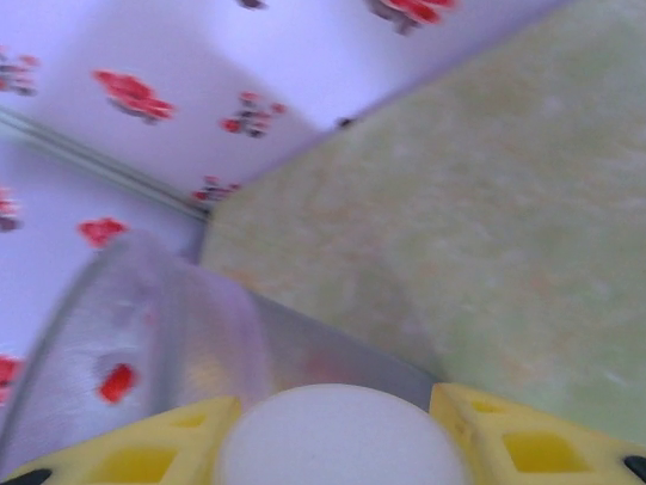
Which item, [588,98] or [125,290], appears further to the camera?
[588,98]

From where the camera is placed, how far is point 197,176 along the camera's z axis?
860 millimetres

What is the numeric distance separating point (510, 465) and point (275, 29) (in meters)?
0.574

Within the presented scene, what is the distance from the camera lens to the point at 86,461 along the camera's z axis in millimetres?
64

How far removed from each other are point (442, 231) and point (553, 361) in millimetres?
167

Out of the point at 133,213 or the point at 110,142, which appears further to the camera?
the point at 133,213

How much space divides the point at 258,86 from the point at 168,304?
49.3cm

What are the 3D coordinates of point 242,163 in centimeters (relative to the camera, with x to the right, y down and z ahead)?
(-13.9, -13.8, 80.4)

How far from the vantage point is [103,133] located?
0.769m

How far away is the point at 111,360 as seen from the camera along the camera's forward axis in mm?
369

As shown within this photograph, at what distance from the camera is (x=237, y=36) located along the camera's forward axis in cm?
56.7

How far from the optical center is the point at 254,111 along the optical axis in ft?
2.246

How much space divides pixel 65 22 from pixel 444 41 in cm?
47.0

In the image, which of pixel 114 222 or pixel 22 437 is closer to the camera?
pixel 22 437

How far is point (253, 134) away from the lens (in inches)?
28.88

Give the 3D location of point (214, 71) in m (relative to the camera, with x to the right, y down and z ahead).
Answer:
(-0.147, -0.232, 0.623)

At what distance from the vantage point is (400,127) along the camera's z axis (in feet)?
1.897

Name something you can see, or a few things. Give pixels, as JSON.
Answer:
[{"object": "bin", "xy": [143, 325]}]
